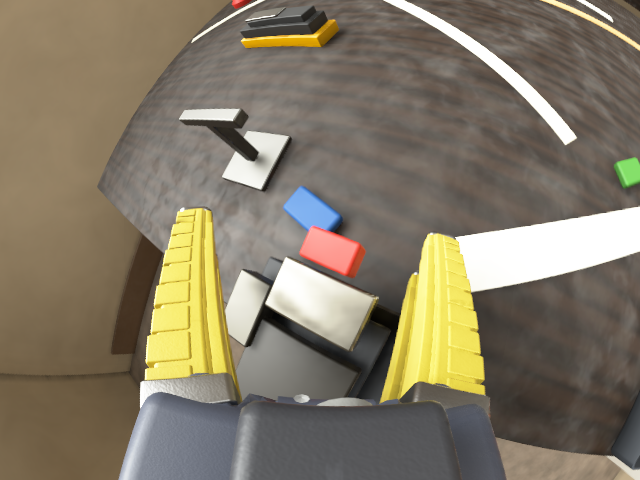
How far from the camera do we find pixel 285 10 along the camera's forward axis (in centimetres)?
27.4

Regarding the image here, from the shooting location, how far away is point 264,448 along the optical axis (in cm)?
2.3

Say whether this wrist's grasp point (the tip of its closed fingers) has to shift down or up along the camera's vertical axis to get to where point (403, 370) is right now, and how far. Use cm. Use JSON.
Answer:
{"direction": "down", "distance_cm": 5.0}

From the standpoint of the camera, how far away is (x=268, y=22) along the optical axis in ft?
0.952

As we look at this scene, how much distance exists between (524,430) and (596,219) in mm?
203

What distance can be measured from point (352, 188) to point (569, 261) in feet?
0.705

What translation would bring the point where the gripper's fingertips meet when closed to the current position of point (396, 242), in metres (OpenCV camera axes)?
(0.064, -0.003, 0.054)

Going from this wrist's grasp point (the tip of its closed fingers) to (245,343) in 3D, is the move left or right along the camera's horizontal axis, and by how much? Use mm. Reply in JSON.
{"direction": "left", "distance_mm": 51}

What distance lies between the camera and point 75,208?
2.689 ft

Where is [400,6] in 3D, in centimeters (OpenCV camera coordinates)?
(13.5, -39.0, 27.1)

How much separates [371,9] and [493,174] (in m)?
0.362

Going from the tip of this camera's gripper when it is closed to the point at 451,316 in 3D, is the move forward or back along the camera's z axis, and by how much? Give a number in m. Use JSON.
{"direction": "back", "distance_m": 0.068}

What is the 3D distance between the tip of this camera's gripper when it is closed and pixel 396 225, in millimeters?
89

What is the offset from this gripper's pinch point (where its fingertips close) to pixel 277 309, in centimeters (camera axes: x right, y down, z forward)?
(-2.5, 3.7, 0.0)

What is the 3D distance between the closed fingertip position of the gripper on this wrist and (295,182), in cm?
12.3

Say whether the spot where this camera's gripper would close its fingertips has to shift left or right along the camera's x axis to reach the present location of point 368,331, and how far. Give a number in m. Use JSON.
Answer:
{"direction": "right", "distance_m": 0.032}

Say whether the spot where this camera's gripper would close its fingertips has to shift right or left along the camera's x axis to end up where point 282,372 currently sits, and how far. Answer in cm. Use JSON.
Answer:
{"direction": "left", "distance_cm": 2.4}

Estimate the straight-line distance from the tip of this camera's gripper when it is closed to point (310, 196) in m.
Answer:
0.091

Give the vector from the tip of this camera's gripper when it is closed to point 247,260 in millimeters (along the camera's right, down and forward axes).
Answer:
(-73, 15, 100)

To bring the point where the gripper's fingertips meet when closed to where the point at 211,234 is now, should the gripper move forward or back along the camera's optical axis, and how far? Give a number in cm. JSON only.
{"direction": "back", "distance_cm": 3.9}
